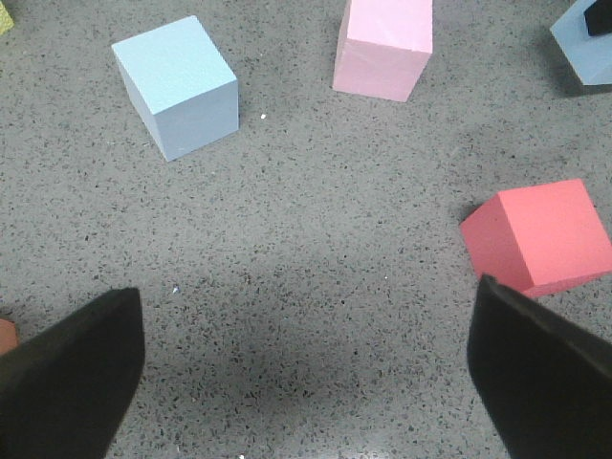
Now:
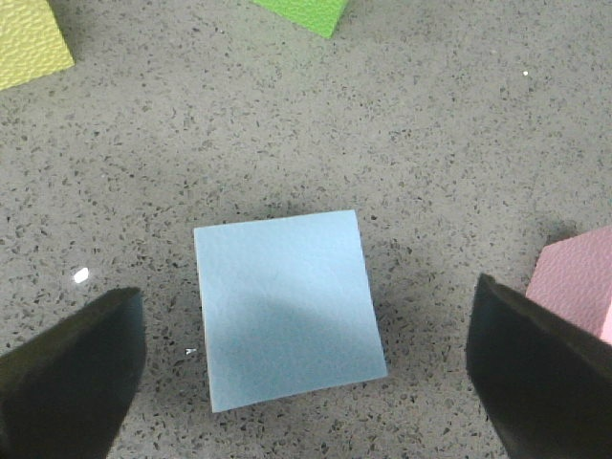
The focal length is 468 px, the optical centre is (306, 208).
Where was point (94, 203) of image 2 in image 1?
[57, 89]
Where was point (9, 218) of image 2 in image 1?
[10, 111]
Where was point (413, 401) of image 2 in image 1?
[285, 130]
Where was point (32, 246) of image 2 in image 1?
[31, 120]
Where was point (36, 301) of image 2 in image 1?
[45, 145]
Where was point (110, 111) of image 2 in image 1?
[45, 41]
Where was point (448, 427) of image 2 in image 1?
[310, 137]
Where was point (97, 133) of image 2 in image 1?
[42, 54]
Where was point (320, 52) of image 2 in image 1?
out of view
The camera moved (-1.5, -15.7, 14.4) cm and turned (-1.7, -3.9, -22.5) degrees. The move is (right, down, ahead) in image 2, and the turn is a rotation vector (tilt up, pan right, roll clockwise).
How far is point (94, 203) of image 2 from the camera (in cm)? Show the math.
Same point in image 1: (57, 89)
Lens distortion: small
Corrected for the turn = (57, 89) rotated by (1.7, 3.9, 22.5) degrees = (158, -1)
Parallax in y = -1 − 203 = -204 px
Pixels from centre = -1 − 208 = -209 px
Depth = (focal length × move down − pixels from centre × move ahead) ÷ parallax = (468 × (-15.7) − (-209) × 14.4) ÷ (-204) = (-7347.6 − (-3009.6)) ÷ (-204) = -4338 ÷ (-204) = 21.3 cm
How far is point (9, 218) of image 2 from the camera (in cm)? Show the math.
Same point in image 1: (10, 111)
Lens distortion: small
Corrected for the turn = (10, 111) rotated by (1.7, 3.9, 22.5) degrees = (109, 3)
Parallax in y = 3 − 218 = -215 px
Pixels from centre = 3 − 208 = -205 px
Depth = (focal length × move down − pixels from centre × move ahead) ÷ parallax = (468 × (-15.7) − (-205) × 14.4) ÷ (-215) = (-7347.6 − (-2952)) ÷ (-215) = -4395.6 ÷ (-215) = 20.4 cm
